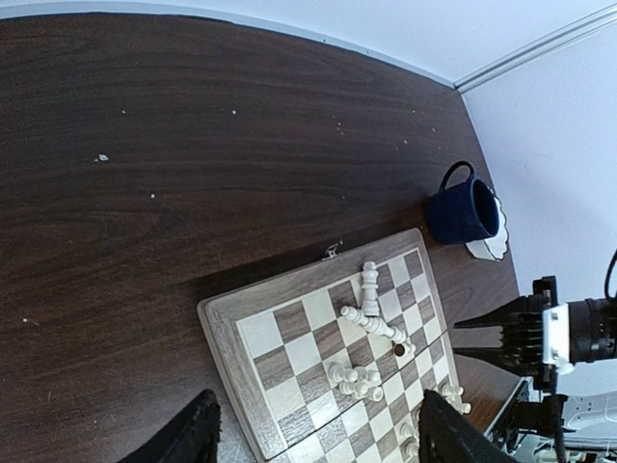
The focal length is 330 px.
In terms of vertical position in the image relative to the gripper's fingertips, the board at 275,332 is further up.
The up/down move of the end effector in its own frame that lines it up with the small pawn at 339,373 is 5.6 in down.
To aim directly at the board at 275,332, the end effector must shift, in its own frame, down.
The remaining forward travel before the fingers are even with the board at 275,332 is 5.6 in.
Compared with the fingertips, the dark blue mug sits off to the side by 7.5 in to the right.
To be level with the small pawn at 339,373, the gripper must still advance 5.7 in.
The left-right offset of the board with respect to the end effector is 1.5 in to the left.
